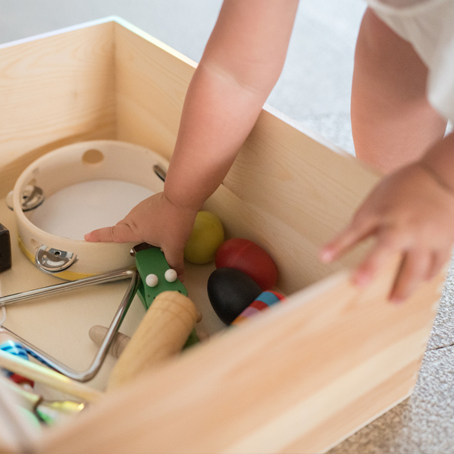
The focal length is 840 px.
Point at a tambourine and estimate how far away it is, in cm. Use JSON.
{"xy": [82, 205], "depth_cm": 79.2}
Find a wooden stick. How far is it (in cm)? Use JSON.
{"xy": [156, 336], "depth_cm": 61.2}
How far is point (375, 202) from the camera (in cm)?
54.8
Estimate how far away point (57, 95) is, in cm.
80.7
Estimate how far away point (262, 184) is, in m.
0.712
